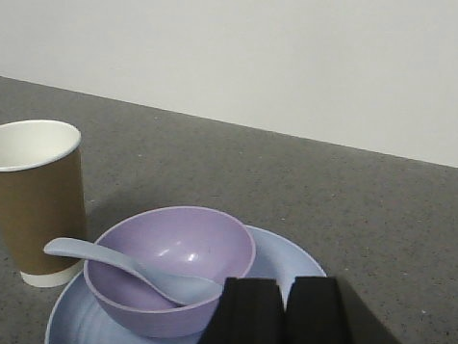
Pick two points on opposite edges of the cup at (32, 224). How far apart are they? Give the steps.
Real size ≈ 14.7 cm
Edges: (26, 121), (37, 286)
Apparent size = √((37 - 26)² + (286 - 121)²) = 165 px
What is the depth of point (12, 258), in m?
0.422
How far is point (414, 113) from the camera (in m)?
0.652
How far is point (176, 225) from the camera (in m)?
0.441
